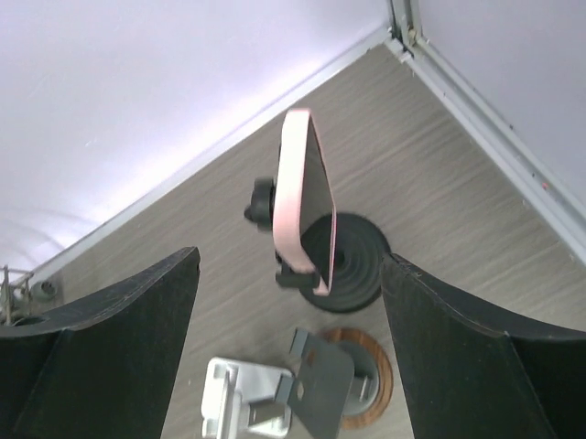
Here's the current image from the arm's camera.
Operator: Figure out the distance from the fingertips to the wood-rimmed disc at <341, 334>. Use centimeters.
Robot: 25.3 centimeters
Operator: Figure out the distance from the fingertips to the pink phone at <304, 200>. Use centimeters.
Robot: 4.2 centimeters
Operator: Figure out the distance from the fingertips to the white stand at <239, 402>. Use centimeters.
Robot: 20.2 centimeters
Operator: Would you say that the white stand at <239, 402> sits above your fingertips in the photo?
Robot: no
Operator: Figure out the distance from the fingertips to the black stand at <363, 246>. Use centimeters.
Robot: 24.4 centimeters
